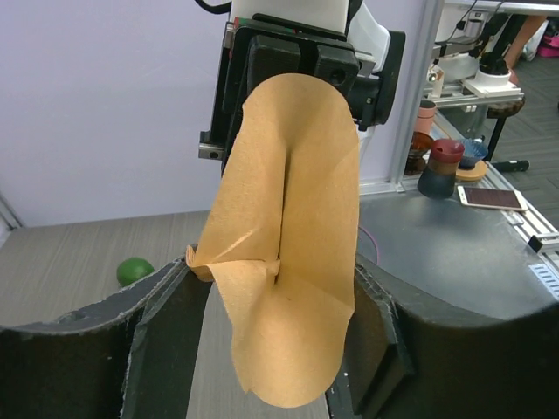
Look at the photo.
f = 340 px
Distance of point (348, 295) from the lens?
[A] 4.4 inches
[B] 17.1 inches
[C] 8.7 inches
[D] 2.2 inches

A

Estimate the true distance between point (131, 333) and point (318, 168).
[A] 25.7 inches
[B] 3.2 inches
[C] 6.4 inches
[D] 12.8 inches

B

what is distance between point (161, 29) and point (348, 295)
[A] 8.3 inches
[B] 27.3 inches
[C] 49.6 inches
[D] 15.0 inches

B

